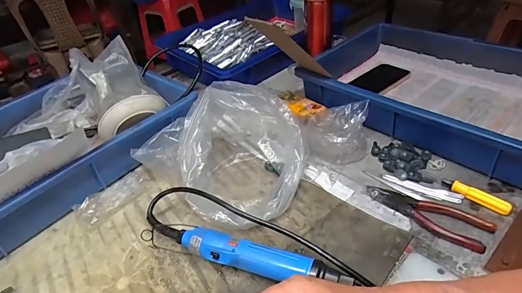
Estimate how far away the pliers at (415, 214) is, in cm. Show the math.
Edge pixels: (375, 186), (491, 233)
Physical span parallel to the image plane ≈ 16.2 cm
Apparent span = √((491 - 375)² + (233 - 186)²) = 125 px
Focal length ≈ 340 px
Distance = focal length · physical span / apparent span = 340 · 16.2 / 125 = 44.1 cm
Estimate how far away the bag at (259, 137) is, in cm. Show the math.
Edge pixels: (199, 217), (366, 100)
Physical span parallel to the image plane ≈ 31.8 cm
Apparent span = √((366 - 199)² + (217 - 100)²) = 204 px
Distance = focal length · physical span / apparent span = 340 · 31.8 / 204 = 53.0 cm
